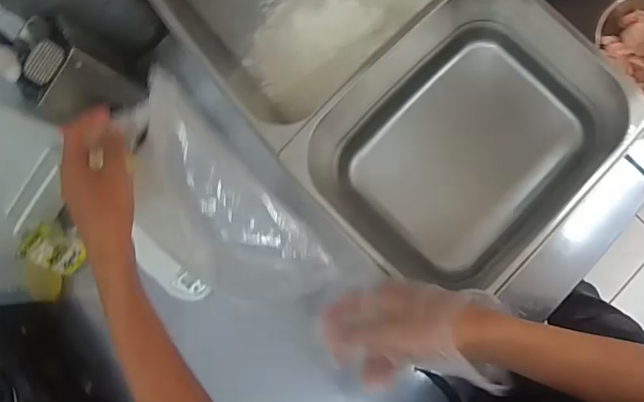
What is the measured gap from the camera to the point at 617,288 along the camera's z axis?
1231 mm

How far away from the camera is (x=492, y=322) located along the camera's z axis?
1.184ft

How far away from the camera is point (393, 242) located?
58.0 centimetres

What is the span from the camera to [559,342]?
33.9 cm

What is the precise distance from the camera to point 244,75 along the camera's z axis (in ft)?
2.278

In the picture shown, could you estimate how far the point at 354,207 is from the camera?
1.939 ft

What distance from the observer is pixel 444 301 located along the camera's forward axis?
38.1 cm

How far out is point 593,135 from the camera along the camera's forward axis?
53.2 centimetres

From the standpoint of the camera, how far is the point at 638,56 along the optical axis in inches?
20.24
